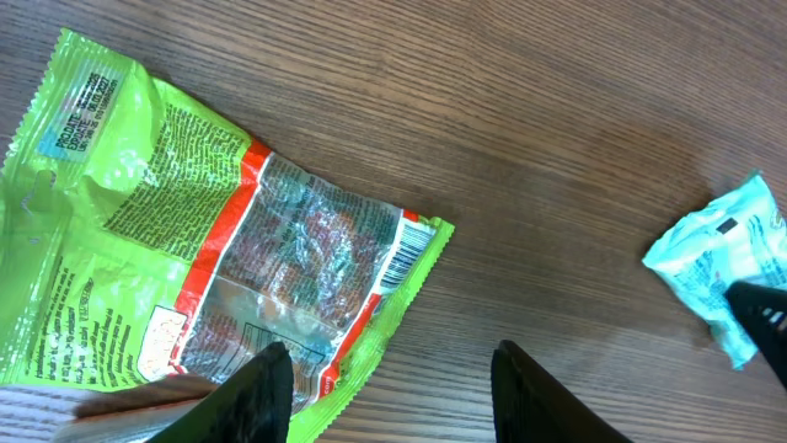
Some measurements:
**Question:** To push the barcode at pixel x=416, y=233 closer to the green packet at pixel x=192, y=254, which way in the camera image should the gripper shove it, right or left?
**Answer:** Left

**Question:** To widen the gap between the green packet at pixel x=192, y=254 and the barcode at pixel x=416, y=233 by nudging only the barcode at pixel x=416, y=233, which side of the barcode at pixel x=416, y=233 do you touch, right or left, in the camera's view?
**Answer:** Left

